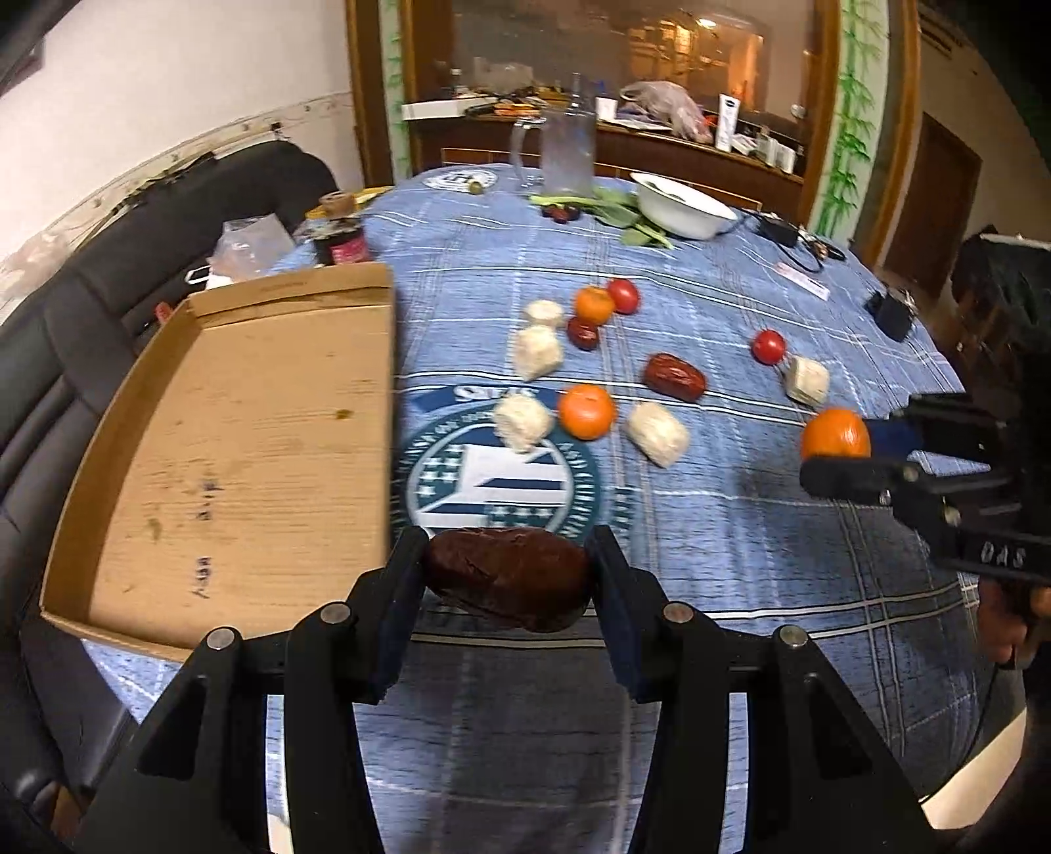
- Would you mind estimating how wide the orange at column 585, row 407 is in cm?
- 3.2 centimeters or so.
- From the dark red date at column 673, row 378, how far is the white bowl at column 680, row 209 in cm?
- That's roughly 30.4 centimeters.
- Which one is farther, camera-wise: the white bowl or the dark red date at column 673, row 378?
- The white bowl is deeper.
